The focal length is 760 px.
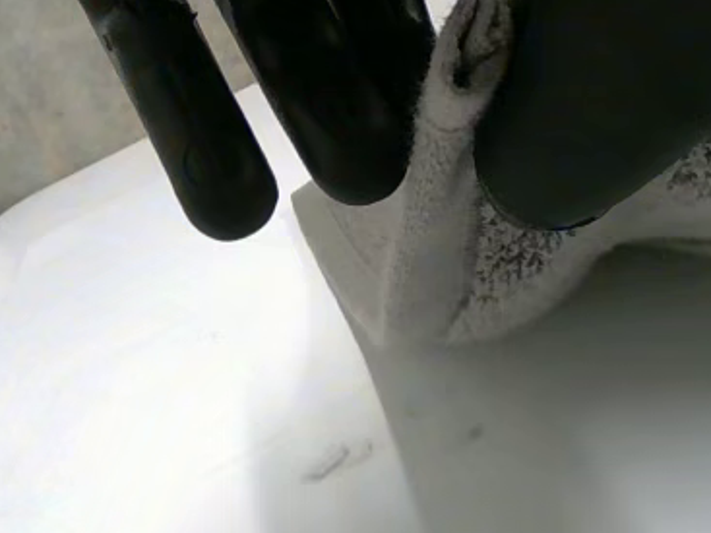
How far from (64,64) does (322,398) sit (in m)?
0.558

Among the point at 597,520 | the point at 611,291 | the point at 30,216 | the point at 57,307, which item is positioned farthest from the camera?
the point at 30,216

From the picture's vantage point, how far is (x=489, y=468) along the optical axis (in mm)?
253

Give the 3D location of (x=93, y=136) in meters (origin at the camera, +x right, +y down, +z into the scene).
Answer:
(-0.256, -0.129, 0.777)

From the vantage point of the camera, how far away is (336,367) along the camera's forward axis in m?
0.327

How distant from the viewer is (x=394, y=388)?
0.302 metres

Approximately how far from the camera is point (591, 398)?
25.6 cm

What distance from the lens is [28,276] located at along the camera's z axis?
1.946 feet

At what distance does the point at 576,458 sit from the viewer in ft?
0.791

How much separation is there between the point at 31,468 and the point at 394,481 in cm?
19.4

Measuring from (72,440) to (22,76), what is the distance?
48.4cm

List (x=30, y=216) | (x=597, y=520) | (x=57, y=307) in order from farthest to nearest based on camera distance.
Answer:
(x=30, y=216) → (x=57, y=307) → (x=597, y=520)

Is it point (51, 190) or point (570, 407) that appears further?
point (51, 190)

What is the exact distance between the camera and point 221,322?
39.9 centimetres

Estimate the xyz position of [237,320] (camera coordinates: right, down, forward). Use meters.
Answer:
(-0.058, 0.027, 0.393)

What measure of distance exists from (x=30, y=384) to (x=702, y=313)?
35.4 cm

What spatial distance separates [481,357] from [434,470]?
0.166ft

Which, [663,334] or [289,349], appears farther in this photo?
[289,349]

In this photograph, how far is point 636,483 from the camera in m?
0.226

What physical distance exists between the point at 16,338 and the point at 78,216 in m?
0.179

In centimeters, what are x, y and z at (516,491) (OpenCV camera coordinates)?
(5.1, 7.1, 24.1)

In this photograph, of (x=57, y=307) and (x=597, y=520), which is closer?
(x=597, y=520)

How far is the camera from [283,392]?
329mm
